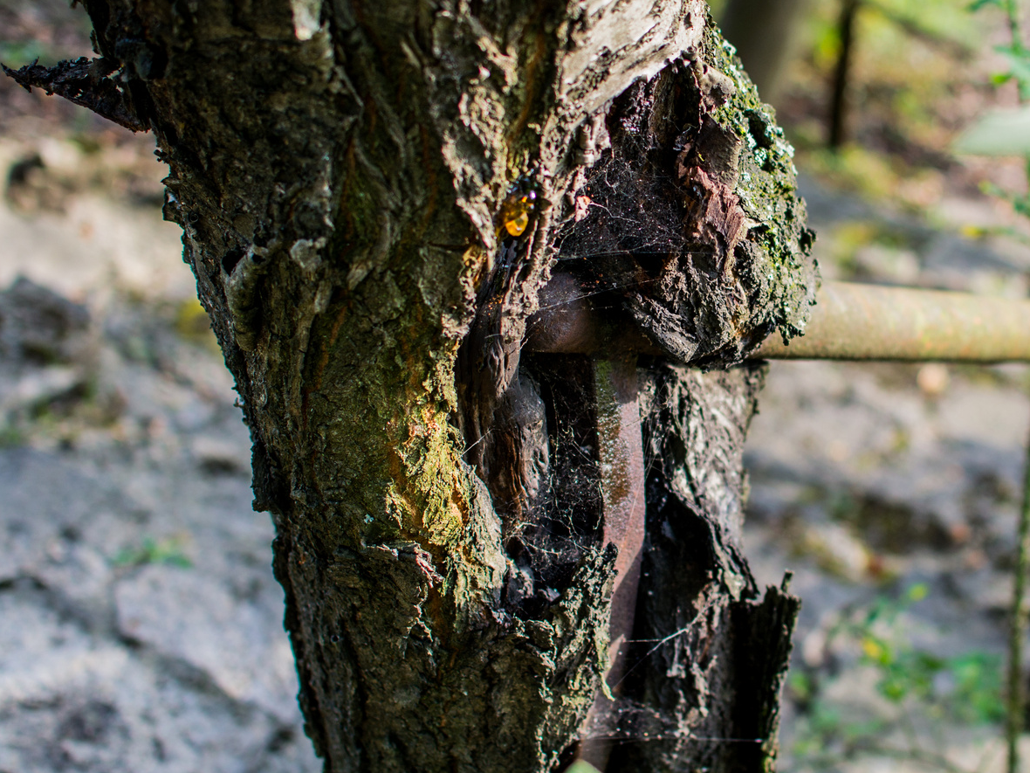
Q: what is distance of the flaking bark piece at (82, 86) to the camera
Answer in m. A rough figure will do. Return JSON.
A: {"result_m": 0.38}
